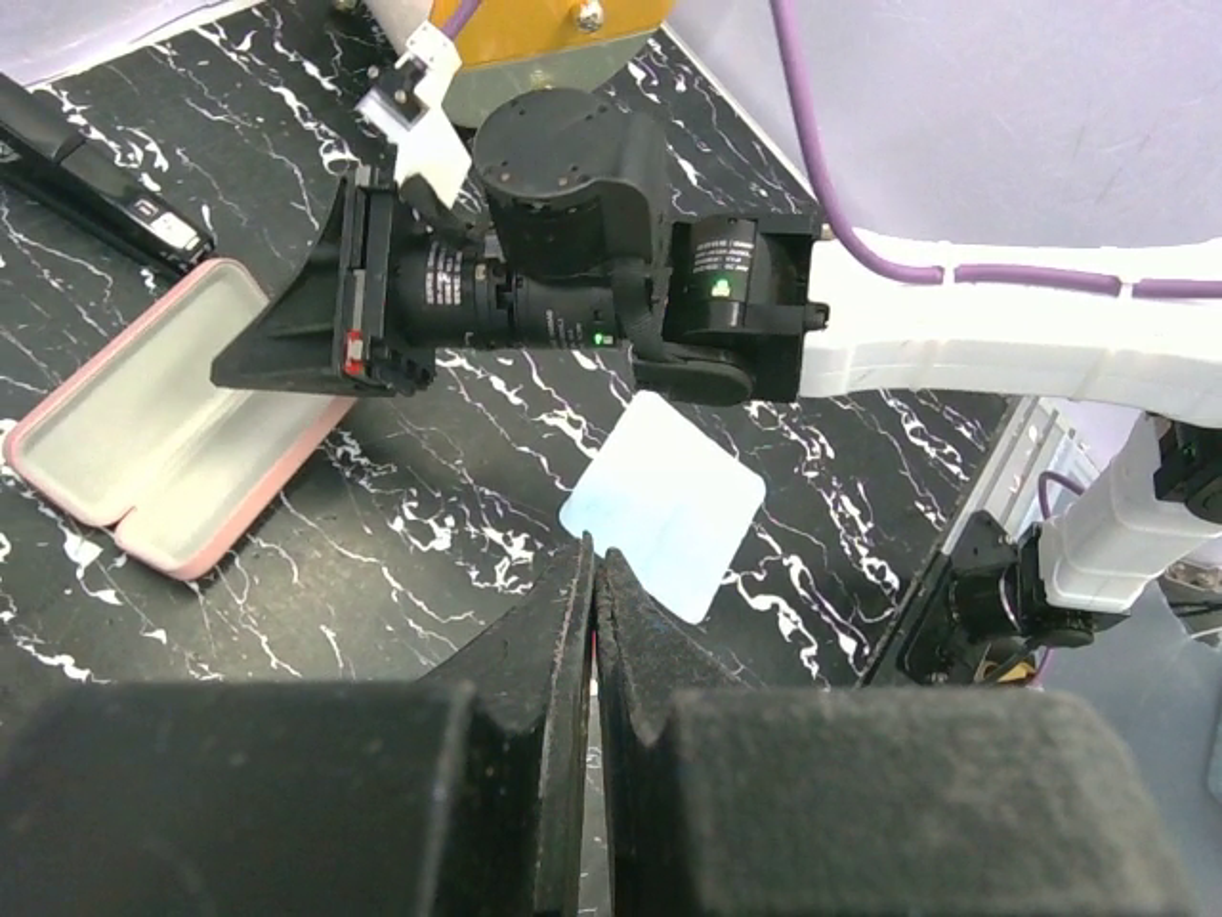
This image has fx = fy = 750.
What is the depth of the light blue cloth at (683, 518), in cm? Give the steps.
Actual size: about 13.2 cm
Endpoints: (600, 453), (732, 557)
Size in the image = sqrt((732 - 600)^2 + (557 - 453)^2) = 168 px
Depth = focal length * actual size / size in the image = 750 * 13.2 / 168 = 58.9 cm
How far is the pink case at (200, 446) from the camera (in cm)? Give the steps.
Actual size: about 12.1 cm
Endpoints: (107, 345), (259, 510)
Size in the image = sqrt((259 - 107)^2 + (510 - 345)^2) = 224 px
Depth = focal length * actual size / size in the image = 750 * 12.1 / 224 = 40.5 cm
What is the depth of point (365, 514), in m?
0.48
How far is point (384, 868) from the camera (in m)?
0.03
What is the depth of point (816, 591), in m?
0.61
